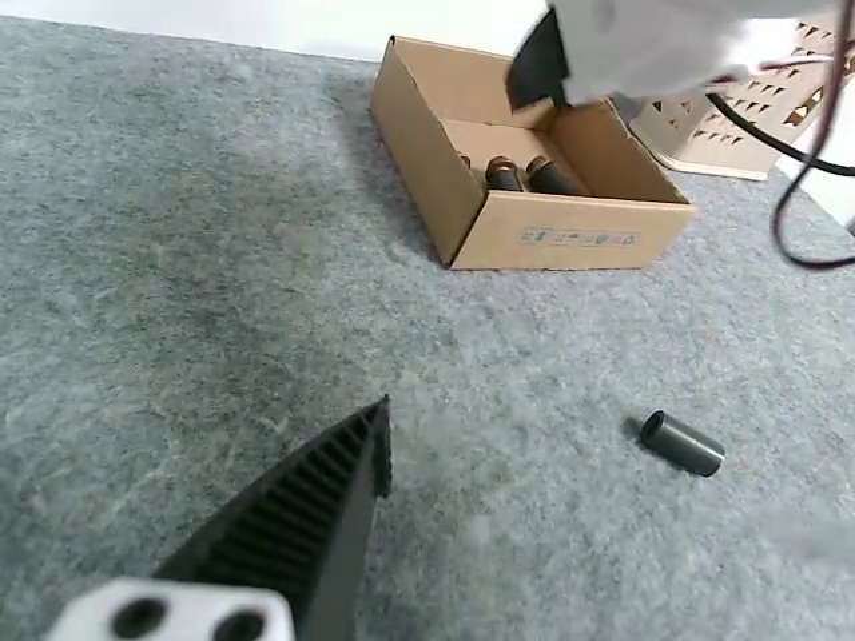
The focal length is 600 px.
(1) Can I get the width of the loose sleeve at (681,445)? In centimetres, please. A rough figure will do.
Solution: 2 cm
